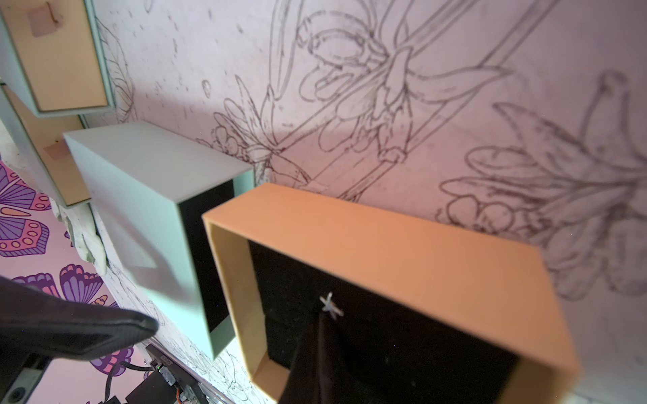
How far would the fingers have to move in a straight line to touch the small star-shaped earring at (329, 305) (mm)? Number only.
23
